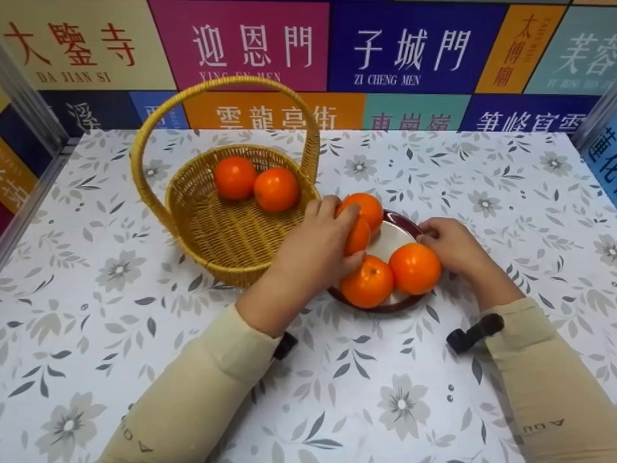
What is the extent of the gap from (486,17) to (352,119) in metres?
0.30

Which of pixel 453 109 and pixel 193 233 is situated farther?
pixel 453 109

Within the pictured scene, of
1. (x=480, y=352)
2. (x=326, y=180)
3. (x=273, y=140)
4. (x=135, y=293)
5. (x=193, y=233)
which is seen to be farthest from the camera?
(x=273, y=140)

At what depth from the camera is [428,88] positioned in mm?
707

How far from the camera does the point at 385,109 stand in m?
0.74

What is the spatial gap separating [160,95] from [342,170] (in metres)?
0.42

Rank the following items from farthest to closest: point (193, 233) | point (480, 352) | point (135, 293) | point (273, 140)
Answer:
1. point (273, 140)
2. point (193, 233)
3. point (135, 293)
4. point (480, 352)

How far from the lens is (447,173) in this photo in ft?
2.29

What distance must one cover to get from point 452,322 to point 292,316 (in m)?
0.28

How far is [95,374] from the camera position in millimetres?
472

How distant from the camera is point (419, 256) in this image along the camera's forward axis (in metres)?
0.49

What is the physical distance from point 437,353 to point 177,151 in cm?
64.3

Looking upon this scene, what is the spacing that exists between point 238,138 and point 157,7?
264mm

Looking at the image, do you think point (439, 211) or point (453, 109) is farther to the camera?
point (453, 109)

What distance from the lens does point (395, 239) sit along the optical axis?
591 mm

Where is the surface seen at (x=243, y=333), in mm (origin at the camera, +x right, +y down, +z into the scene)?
(-67, 105, 351)

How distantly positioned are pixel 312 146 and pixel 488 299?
335mm

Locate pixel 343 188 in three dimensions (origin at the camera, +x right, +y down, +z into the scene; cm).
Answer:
(7.0, -8.6, 67.6)

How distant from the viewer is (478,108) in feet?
2.44

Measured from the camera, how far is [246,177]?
59.8 cm

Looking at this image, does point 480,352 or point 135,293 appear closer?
point 480,352

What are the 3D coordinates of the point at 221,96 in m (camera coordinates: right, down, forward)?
(-0.188, -0.291, 0.748)

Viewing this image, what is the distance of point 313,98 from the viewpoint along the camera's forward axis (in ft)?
2.38
